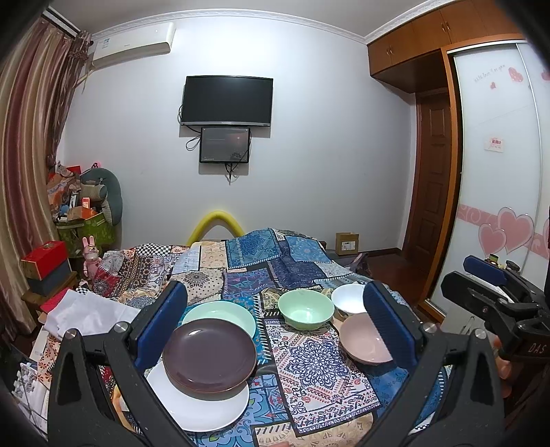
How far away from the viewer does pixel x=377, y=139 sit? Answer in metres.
Approximately 1.920 m.
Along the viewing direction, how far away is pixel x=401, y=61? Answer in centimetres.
Approximately 121.2 cm.
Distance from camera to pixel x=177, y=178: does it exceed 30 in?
Yes.
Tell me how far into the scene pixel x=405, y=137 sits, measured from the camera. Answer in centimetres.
Approximately 200.3 cm.
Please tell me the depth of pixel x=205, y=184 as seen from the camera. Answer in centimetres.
Approximately 167.0 cm.
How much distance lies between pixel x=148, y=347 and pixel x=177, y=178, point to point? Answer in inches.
Approximately 69.4 in.
